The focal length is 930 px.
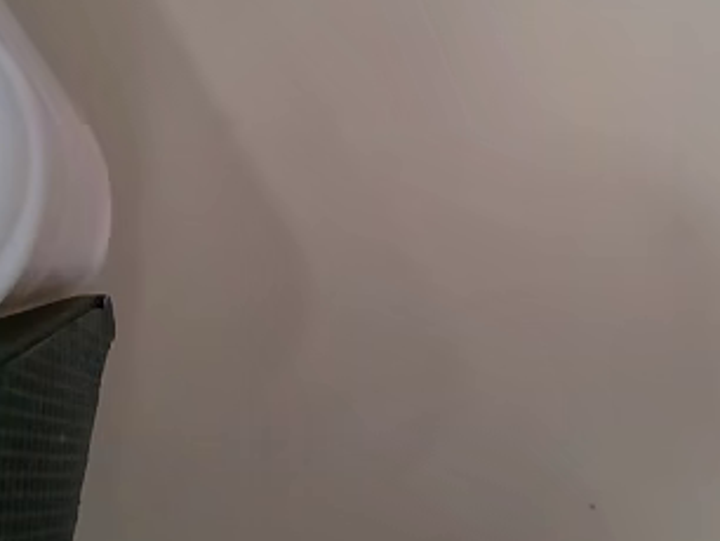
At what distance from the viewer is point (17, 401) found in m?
0.07

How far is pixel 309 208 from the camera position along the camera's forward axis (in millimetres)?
122

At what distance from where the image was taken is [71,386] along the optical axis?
0.08 m

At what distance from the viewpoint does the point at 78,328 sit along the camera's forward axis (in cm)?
8.3

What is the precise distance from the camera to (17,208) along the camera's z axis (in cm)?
8.5

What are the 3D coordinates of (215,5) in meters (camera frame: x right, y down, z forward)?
(-0.020, -0.037, 0.127)

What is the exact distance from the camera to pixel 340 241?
121 mm

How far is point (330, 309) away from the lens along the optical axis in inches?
4.67

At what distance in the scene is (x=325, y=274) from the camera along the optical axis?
12.0 centimetres

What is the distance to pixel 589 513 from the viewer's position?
0.10 m

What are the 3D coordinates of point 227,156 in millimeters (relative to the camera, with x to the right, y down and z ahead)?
(-18, -15, 123)
